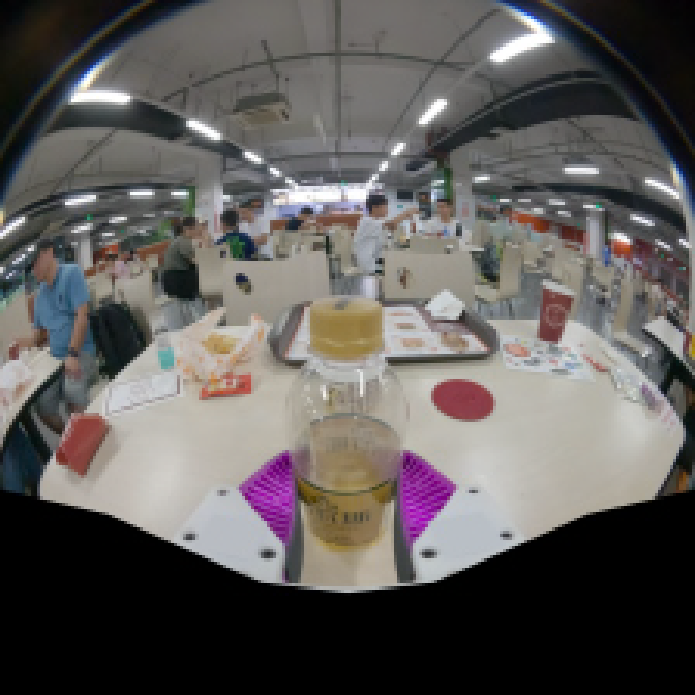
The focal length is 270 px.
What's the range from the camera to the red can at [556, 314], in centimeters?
45.2
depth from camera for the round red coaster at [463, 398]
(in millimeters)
339
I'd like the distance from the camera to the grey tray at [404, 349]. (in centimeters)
45.6
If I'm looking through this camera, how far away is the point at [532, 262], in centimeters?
379.8
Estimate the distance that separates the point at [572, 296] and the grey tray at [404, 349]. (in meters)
0.400
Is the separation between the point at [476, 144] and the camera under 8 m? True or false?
True.
